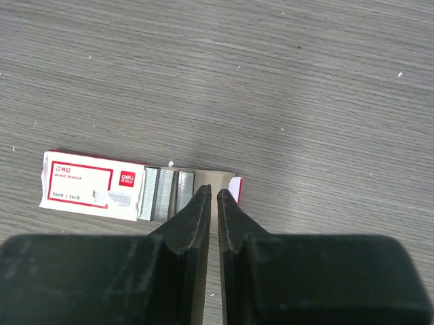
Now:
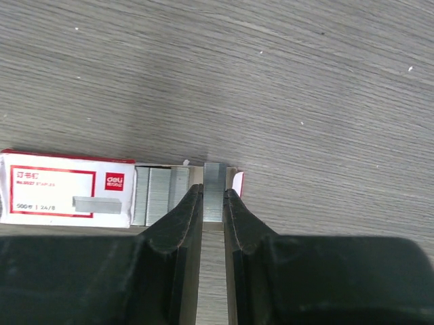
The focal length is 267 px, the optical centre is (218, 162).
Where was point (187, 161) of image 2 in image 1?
[172, 162]
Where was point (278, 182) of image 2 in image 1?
[259, 186]
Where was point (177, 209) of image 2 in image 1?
on the gripper
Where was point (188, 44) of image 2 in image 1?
[175, 63]
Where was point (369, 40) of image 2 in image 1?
[349, 50]
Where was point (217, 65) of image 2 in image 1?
[199, 79]
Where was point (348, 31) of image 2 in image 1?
[325, 43]
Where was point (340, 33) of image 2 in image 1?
[317, 45]
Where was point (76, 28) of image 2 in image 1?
[90, 57]
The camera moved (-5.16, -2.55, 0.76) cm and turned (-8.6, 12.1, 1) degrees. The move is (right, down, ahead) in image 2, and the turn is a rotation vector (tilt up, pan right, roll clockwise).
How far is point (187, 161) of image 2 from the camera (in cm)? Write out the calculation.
Match in image 1: (172, 162)
Lens distortion: small
Corrected for the turn = (172, 162) rotated by (8.6, -12.1, -1) degrees = (109, 122)
Parallax in x = 109 - 187 = -78 px
Pixels from centre = 109 - 218 = -109 px
Depth = (focal length × move right - pixels from centre × move ahead) / parallax = (267 × (-5.16) - (-109) × 0.76) / (-78) = (-1377.72 - (-82.84)) / (-78) = -1294.88 / (-78) = 16.6 cm
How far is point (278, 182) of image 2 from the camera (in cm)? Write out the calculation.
Match in image 1: (259, 186)
Lens distortion: small
Corrected for the turn = (259, 186) rotated by (8.6, -12.1, -1) degrees = (202, 145)
Parallax in x = 202 - 278 = -76 px
Pixels from centre = 202 - 218 = -16 px
Depth = (focal length × move right - pixels from centre × move ahead) / parallax = (267 × (-5.16) - (-16) × 0.76) / (-76) = (-1377.72 - (-12.16)) / (-76) = -1365.56 / (-76) = 18.0 cm
